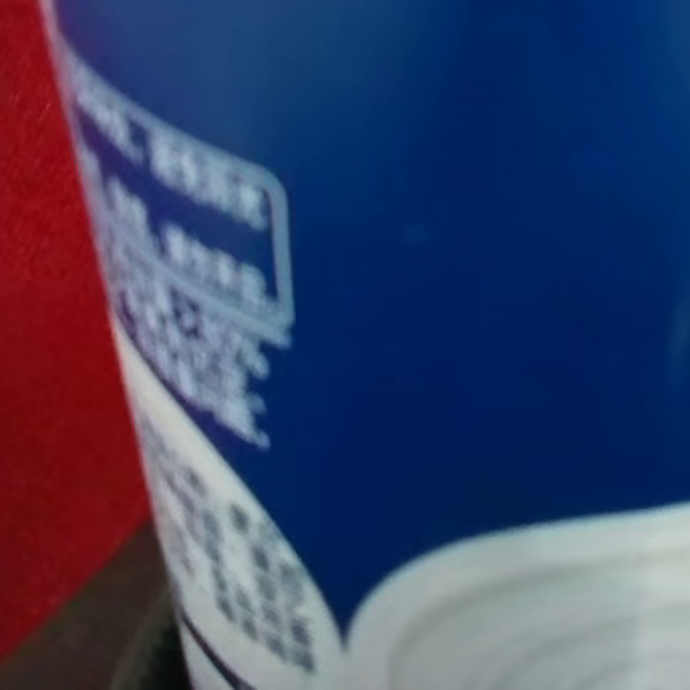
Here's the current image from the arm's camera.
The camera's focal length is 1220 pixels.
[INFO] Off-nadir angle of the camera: 12 degrees
